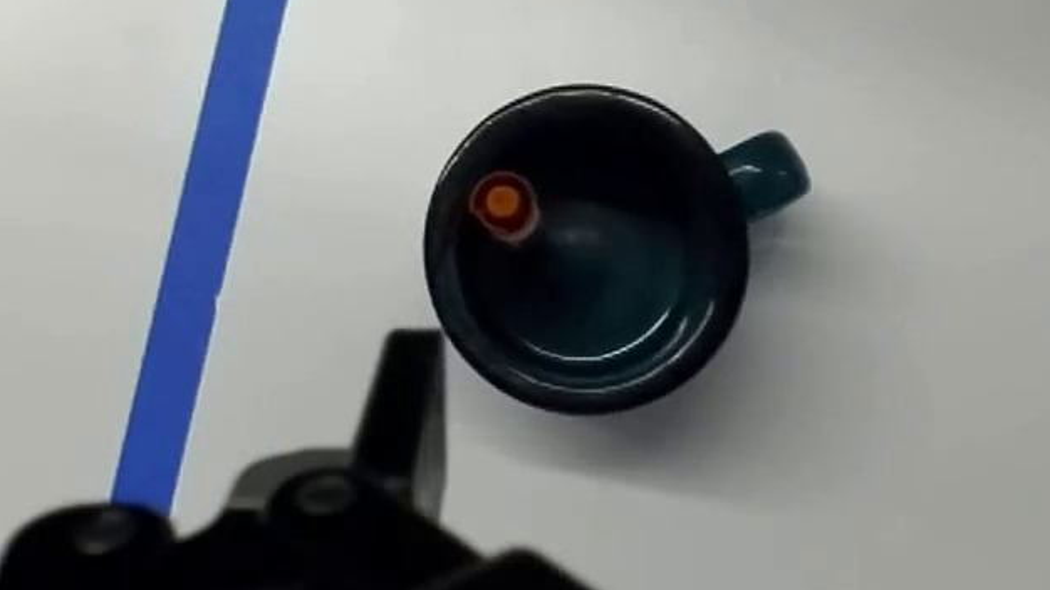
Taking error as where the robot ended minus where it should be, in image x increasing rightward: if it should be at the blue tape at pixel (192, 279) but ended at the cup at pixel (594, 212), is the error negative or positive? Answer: Positive.
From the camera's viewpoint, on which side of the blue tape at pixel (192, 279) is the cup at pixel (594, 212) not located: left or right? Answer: Left.
